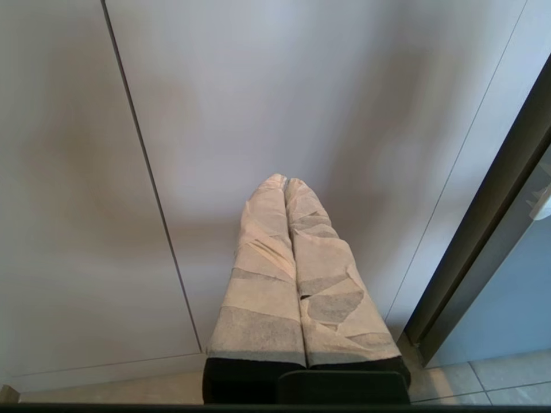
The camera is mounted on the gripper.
- point (46, 199) z-depth: 19.0 inches.
- closer to camera (the cabinet doors at (55, 171) vs point (492, 292)): The cabinet doors at (55, 171).
- spatial distance the cabinet doors at (55, 171) to point (155, 61): 7.8 inches.
- measured depth of point (216, 202): 21.7 inches.
- nearer the camera, point (185, 222) or point (155, 61): Point (155, 61).
- point (468, 24) camera depth: 17.3 inches.
- measured depth of point (225, 62): 16.1 inches.
